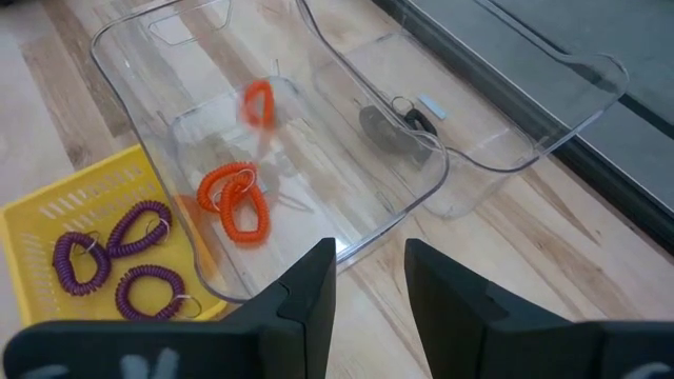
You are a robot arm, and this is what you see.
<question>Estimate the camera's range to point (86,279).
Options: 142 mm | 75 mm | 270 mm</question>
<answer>270 mm</answer>
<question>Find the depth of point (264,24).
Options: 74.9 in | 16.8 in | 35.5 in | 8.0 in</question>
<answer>16.8 in</answer>
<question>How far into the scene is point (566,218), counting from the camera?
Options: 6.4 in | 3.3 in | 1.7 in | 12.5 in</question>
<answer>12.5 in</answer>
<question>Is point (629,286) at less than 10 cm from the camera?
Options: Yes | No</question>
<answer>No</answer>
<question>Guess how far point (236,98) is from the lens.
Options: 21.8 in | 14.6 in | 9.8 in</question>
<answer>14.6 in</answer>
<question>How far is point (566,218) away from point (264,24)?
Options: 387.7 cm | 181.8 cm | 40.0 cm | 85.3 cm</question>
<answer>40.0 cm</answer>
